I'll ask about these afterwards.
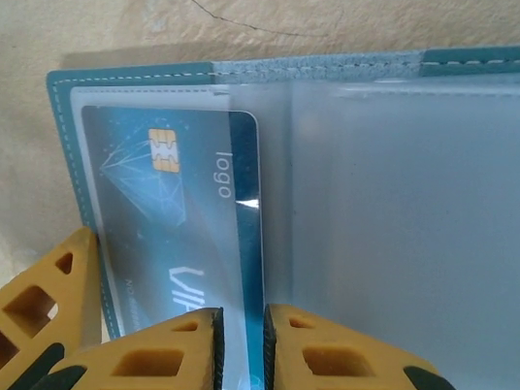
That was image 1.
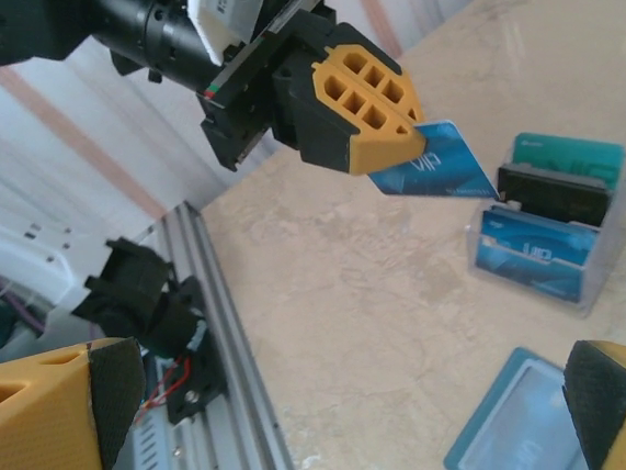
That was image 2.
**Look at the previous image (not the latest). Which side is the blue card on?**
left

